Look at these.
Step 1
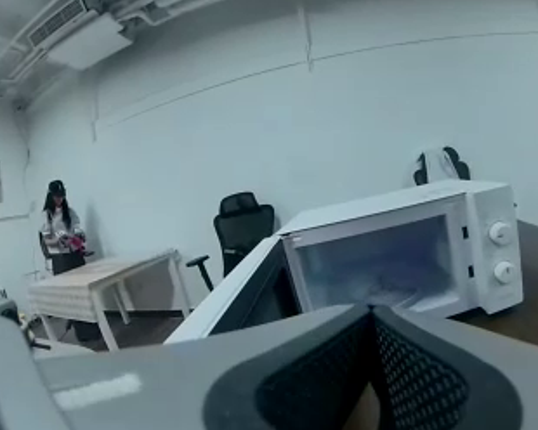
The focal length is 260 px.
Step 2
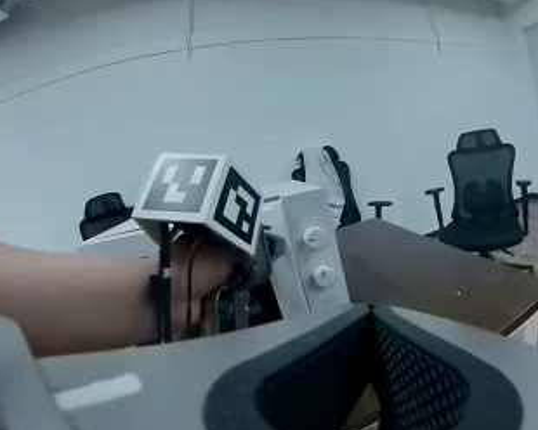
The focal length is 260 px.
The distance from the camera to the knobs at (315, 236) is 0.46 m.
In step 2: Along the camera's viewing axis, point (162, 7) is 1.98 m out.
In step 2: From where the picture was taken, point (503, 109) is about 2.10 m away.
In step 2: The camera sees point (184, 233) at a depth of 0.24 m.
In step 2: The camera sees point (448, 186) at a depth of 2.25 m.
